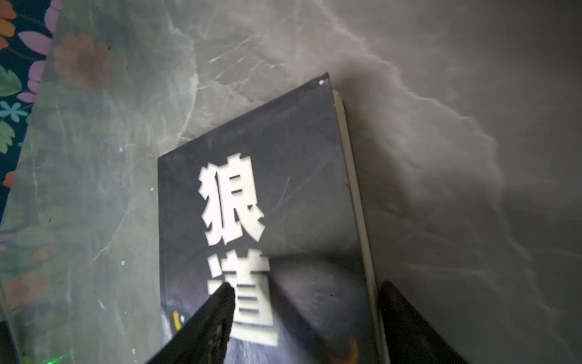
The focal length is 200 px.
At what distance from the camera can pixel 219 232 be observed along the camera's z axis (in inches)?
4.64

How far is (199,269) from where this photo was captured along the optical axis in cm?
12.5

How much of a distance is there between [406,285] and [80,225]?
0.33 meters

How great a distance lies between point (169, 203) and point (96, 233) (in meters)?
0.15

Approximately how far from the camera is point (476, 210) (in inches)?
3.37

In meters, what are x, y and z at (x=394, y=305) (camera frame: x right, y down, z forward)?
(0.033, 0.045, 0.075)

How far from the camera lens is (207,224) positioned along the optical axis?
0.402 ft

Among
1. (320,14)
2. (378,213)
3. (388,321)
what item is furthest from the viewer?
(320,14)

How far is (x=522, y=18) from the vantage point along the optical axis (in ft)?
0.28

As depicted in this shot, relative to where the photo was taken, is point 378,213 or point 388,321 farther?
point 378,213

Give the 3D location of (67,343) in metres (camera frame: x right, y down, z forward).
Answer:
(-0.254, 0.167, 0.220)

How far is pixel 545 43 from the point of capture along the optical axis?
80 millimetres

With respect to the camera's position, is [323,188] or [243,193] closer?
[323,188]

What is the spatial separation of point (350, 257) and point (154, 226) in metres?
0.17

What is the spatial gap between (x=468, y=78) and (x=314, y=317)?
0.389ft

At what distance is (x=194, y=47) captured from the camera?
0.556ft

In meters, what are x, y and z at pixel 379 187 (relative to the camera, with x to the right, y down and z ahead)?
(0.037, 0.006, 0.102)

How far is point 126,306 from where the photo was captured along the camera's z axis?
0.18 metres

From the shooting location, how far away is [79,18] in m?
0.27

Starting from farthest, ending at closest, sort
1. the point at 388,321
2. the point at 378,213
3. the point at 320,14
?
the point at 320,14 → the point at 378,213 → the point at 388,321

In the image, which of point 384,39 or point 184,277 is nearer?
point 384,39

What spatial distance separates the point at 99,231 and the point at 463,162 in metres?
0.31
